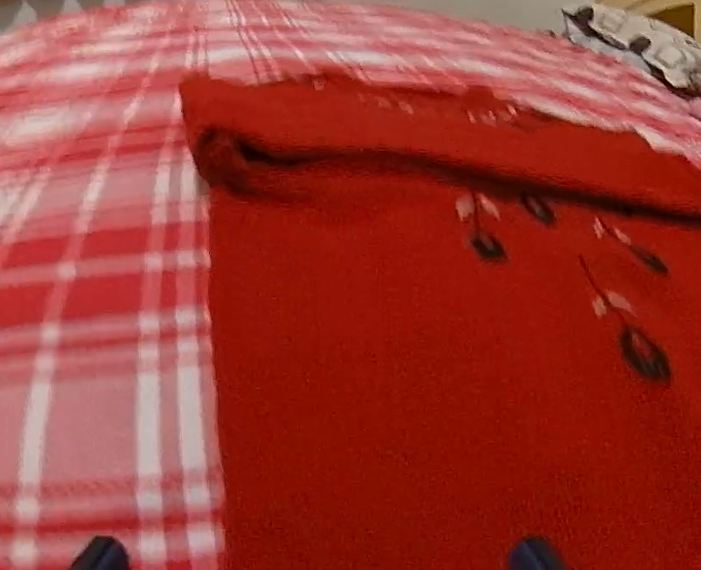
From the viewpoint of this photo, point [634, 173] is 30.2 centimeters away.
In camera coordinates, point [262, 484] has a depth of 12.1 centimeters.
The camera is separated from point [314, 229] by 20.8 centimeters.
Point [674, 347] lies at a distance from point [314, 229] of about 15.0 centimeters.
Relative to the camera, point [620, 272] sits at a depth of 21.1 centimeters.
Point [225, 109] and point [620, 272] sit about 20.3 centimeters from each other.
